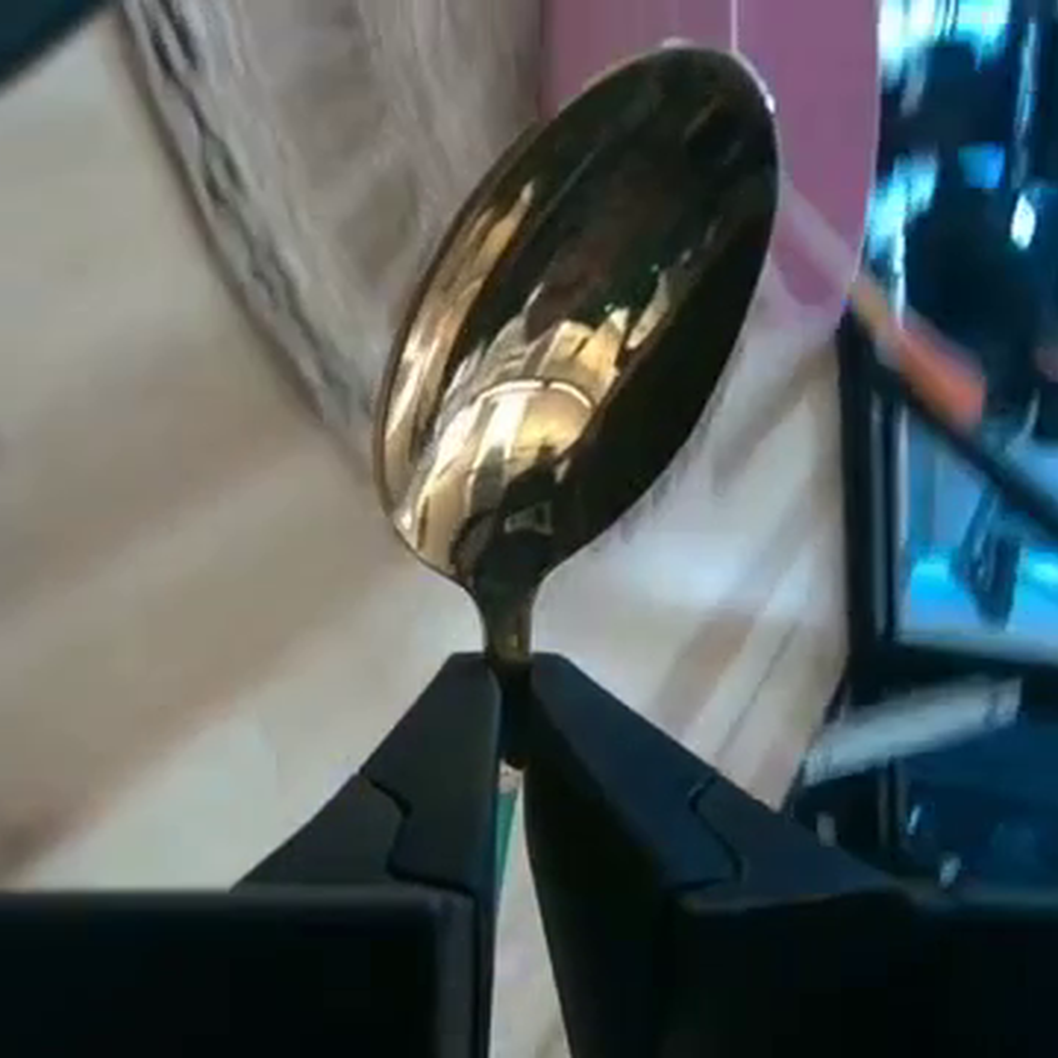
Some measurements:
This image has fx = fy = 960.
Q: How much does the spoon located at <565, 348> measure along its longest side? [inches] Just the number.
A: 2.5
